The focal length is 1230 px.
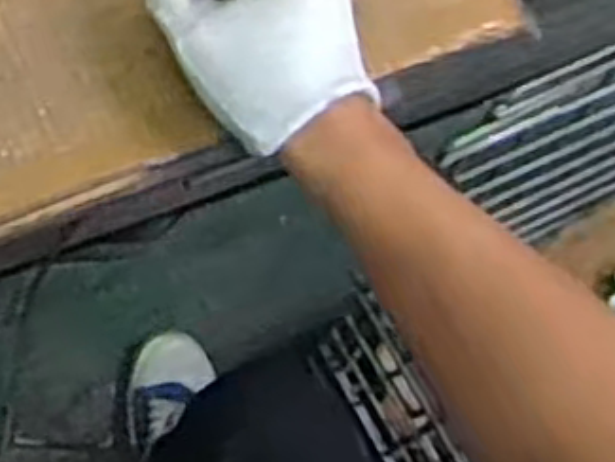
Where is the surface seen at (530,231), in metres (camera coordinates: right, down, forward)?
(0.210, 0.001, 1.210)

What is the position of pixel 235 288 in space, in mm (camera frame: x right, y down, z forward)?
(-79, 62, 1329)

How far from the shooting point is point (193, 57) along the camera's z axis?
0.52m

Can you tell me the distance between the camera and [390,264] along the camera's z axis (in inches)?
20.25

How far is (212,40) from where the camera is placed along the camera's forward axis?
1.698ft

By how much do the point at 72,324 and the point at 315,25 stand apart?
0.85 meters

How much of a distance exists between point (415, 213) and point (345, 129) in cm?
4.8

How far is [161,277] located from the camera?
1324 mm

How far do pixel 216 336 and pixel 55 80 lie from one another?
2.568 ft

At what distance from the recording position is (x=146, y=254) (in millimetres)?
1321

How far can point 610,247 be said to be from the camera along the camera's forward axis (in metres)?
1.28

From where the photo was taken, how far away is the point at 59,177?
1.783 ft

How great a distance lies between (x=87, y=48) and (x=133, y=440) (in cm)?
74.8

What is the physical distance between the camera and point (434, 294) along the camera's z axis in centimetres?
50.6

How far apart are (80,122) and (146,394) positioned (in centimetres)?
73.7

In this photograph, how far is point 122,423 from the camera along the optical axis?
1282 millimetres

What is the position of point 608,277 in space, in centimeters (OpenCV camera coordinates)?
(30.0, 4.7, 129.2)
